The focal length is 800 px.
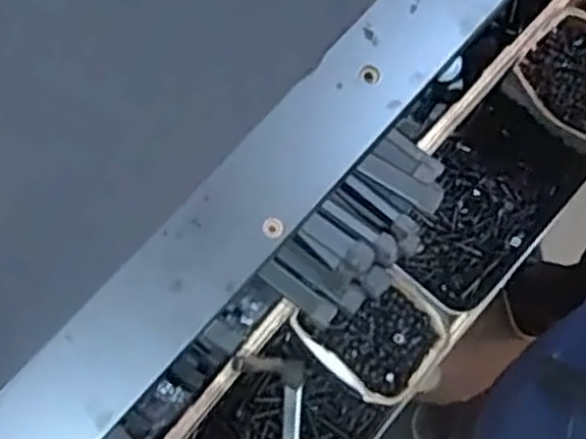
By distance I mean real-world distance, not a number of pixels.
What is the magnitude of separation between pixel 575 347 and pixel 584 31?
0.332 m

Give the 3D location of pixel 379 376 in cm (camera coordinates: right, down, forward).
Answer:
(7.9, 14.3, 73.9)

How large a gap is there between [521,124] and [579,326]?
23.0 cm

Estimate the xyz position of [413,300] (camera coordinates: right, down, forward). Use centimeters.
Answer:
(11.0, 7.5, 74.6)

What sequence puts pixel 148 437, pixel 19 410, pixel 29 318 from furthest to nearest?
pixel 148 437 > pixel 29 318 > pixel 19 410

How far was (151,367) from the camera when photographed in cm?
44.2

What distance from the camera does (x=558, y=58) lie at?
0.795m

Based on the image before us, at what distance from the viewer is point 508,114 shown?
0.795 metres

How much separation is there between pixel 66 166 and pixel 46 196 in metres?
0.027

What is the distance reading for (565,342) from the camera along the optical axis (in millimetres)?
646

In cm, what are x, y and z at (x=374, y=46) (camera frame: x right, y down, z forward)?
(4.9, -10.4, 47.5)

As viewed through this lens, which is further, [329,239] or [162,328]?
[329,239]

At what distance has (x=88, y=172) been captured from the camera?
58.3 cm

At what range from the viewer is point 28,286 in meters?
0.552

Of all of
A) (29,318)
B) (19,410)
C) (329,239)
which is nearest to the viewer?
(19,410)

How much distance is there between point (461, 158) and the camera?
0.795m

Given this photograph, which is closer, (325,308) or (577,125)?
(325,308)

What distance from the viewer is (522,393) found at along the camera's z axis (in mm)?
674

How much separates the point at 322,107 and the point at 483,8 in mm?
117

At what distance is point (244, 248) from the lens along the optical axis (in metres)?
0.455

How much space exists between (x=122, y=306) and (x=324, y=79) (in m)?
0.176

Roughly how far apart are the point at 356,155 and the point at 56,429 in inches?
9.05

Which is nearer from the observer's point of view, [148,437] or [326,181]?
[326,181]
